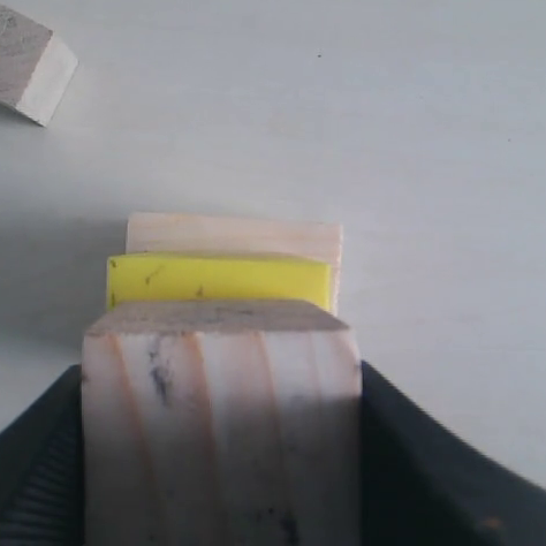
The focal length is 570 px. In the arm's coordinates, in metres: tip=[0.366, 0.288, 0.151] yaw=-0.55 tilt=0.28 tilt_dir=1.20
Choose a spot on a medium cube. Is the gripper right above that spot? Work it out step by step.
Medium cube: at (221, 431)
Where the gripper would land: (218, 407)
Gap right in the picture: about 0.001 m
Gap up in the picture: about 0.004 m
Picture right, in the arm's axes = (cos(yaw), sin(yaw)) = (cos(-0.55), sin(-0.55)) = (0.853, -0.523)
Picture up, in the arm's axes = (-sin(yaw), cos(yaw)) = (0.523, 0.853)
Move = gap right * picture right + gap up * picture up = 0.001 * (0.853, -0.523) + 0.004 * (0.523, 0.853) = (0.003, 0.003) m
New position = tip + move = (0.366, 0.288) + (0.003, 0.003) = (0.369, 0.291) m
Distance to move = sqrt(0.003^2 + 0.003^2) = 0.004 m
Lined up (within 0.02 m)? 0.004 < 0.02, so yes
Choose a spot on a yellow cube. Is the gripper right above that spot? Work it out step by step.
Yellow cube: at (215, 282)
Where the gripper would land: (218, 407)
Gap right in the picture: about -0.002 m
Gap up in the picture: about 0.022 m
Picture right, in the arm's axes = (cos(yaw), sin(yaw)) = (cos(-0.55), sin(-0.55)) = (0.853, -0.523)
Picture up, in the arm's axes = (-sin(yaw), cos(yaw)) = (0.523, 0.853)
Move = gap right * picture right + gap up * picture up = -0.002 * (0.853, -0.523) + 0.022 * (0.523, 0.853) = (0.010, 0.020) m
New position = tip + move = (0.366, 0.288) + (0.010, 0.020) = (0.376, 0.308) m
Distance to move = sqrt(0.010^2 + 0.020^2) = 0.022 m
Lined up (within 0.02 m)? 0.022 >= 0.02, so no
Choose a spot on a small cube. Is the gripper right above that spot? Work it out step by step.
Small cube: at (12, 58)
Where the gripper would land: (218, 407)
Gap right in the picture: about -0.094 m
Gap up in the picture: about 0.103 m
Picture right, in the arm's axes = (cos(yaw), sin(yaw)) = (cos(-0.55), sin(-0.55)) = (0.853, -0.523)
Picture up, in the arm's axes = (-sin(yaw), cos(yaw)) = (0.523, 0.853)
Move = gap right * picture right + gap up * picture up = -0.094 * (0.853, -0.523) + 0.103 * (0.523, 0.853) = (-0.026, 0.137) m
New position = tip + move = (0.366, 0.288) + (-0.026, 0.137) = (0.340, 0.425) m
Distance to move = sqrt((-0.026)^2 + 0.137^2) = 0.139 m
Lined up (within 0.02 m)? 0.139 >= 0.02, so no
